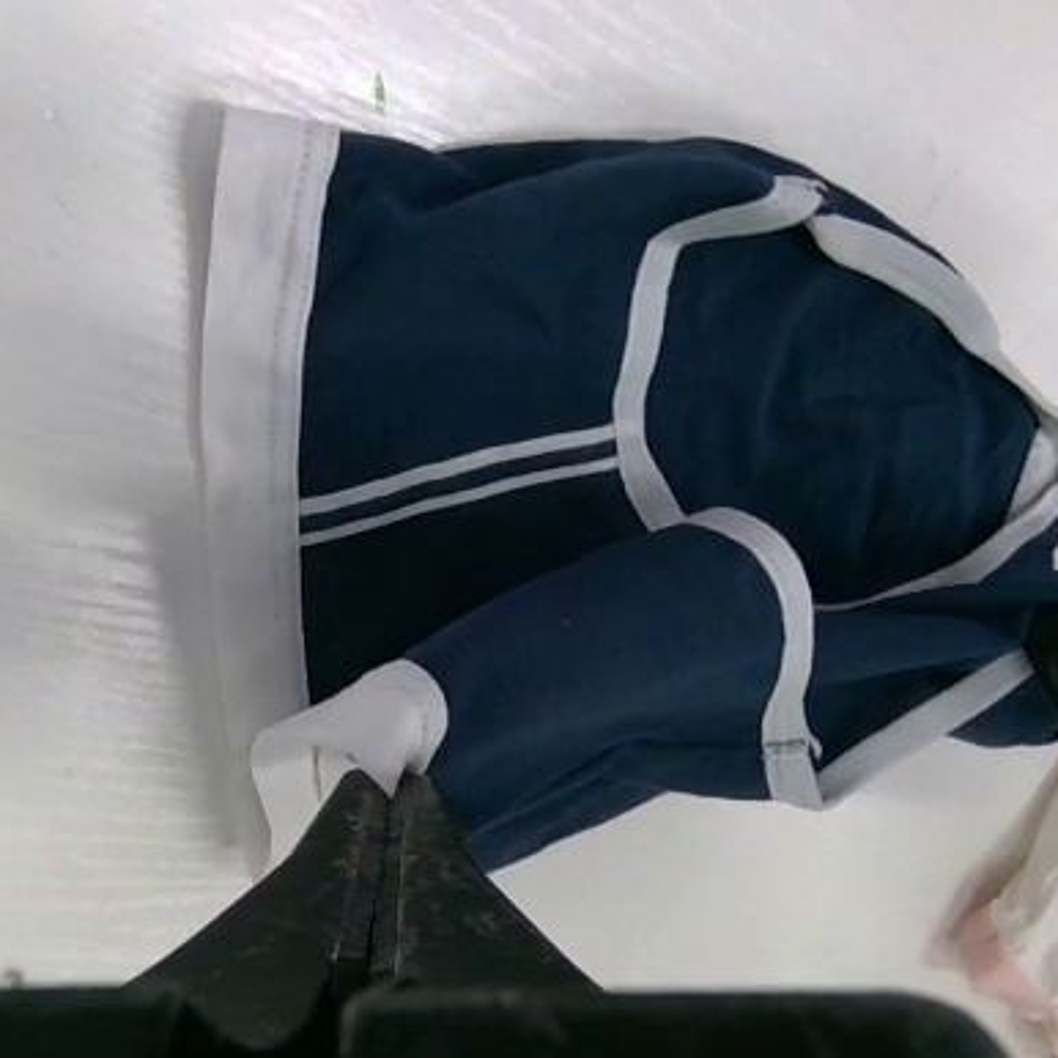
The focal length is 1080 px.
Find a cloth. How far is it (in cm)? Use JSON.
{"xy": [631, 478], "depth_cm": 22.1}
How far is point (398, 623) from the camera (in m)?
0.215
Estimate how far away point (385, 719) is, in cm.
14.3
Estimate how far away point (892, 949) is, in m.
0.356
